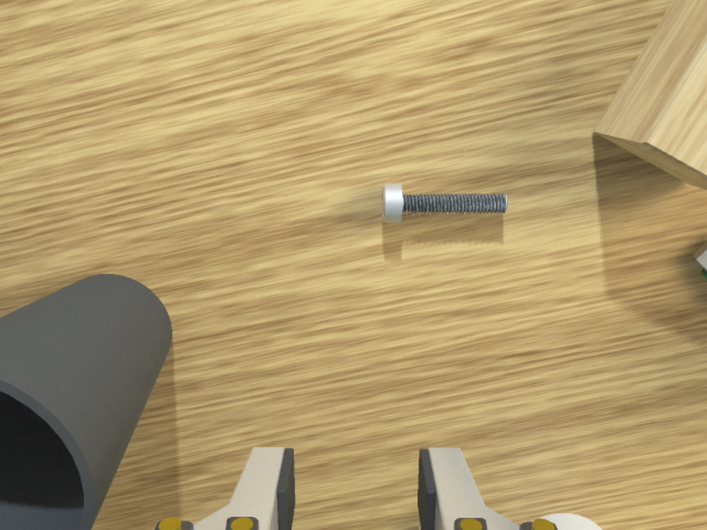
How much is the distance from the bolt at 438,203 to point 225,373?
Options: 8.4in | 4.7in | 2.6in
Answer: 4.7in
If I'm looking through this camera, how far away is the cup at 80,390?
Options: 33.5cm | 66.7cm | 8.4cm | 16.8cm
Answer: 16.8cm
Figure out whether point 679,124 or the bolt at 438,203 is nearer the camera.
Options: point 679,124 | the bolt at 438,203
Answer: point 679,124
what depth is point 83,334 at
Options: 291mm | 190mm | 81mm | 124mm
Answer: 190mm
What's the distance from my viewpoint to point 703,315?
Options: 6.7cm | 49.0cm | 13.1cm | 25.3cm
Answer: 25.3cm
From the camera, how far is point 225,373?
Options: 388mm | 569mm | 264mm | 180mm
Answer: 264mm
